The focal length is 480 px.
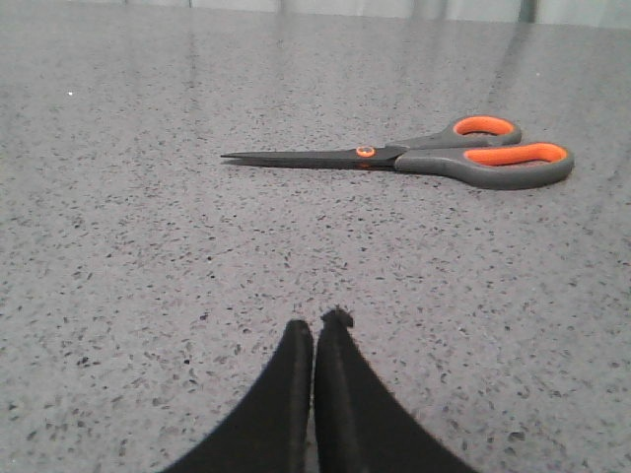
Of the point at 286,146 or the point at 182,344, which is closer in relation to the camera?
the point at 182,344

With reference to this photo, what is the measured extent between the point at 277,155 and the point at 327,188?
0.122ft

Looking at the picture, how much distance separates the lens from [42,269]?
19.6 centimetres

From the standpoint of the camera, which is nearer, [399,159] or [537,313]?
[537,313]

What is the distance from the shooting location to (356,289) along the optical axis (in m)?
0.20

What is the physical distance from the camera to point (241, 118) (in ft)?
1.07

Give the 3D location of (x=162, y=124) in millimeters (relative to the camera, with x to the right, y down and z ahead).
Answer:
(-98, -59, 311)

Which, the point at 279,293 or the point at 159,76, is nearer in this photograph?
the point at 279,293

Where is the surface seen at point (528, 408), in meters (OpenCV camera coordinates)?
(0.067, 0.061, 0.155)

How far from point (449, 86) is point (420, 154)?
153 millimetres

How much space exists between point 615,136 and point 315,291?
0.26 metres

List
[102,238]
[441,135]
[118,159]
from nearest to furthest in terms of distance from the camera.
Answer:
[102,238] < [118,159] < [441,135]

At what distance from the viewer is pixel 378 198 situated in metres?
0.25

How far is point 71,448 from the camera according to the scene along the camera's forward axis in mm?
138

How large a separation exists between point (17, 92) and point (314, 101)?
20.6 centimetres

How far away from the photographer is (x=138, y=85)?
364mm

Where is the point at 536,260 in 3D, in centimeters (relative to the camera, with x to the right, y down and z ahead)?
(9.8, 1.9, 21.7)

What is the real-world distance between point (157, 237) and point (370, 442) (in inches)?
6.67

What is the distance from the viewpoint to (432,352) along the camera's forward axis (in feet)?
0.56

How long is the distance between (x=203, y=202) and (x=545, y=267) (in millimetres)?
161

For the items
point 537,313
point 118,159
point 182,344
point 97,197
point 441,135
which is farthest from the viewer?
point 441,135

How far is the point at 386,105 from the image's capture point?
0.36m

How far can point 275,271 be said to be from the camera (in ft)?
0.66
